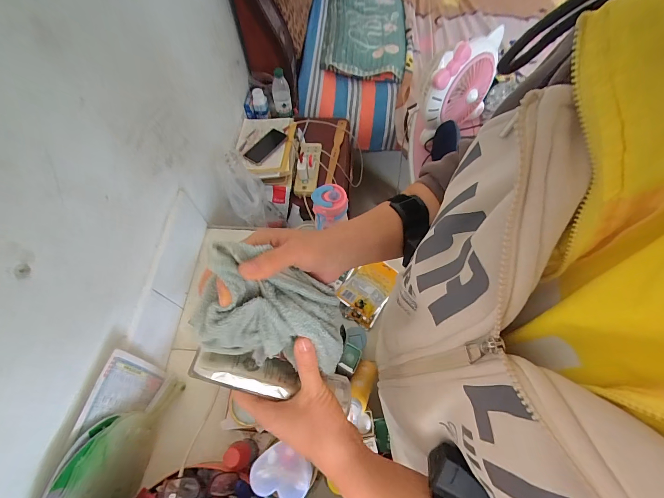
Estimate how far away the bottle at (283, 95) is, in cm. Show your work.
Edges: (277, 67), (284, 117)
True span parallel to the image plane ≈ 18.7 cm
Apparent span = √((284 - 277)² + (117 - 67)²) = 50 px
Focal length ≈ 310 px
Depth = focal length · true span / apparent span = 310 · 18.7 / 50 = 115.9 cm
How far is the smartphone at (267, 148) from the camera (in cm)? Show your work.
Edges: (249, 161), (281, 131)
True span parallel to the image plane ≈ 15.2 cm
Apparent span = √((281 - 249)² + (161 - 131)²) = 44 px
Depth = focal length · true span / apparent span = 310 · 15.2 / 44 = 107.1 cm
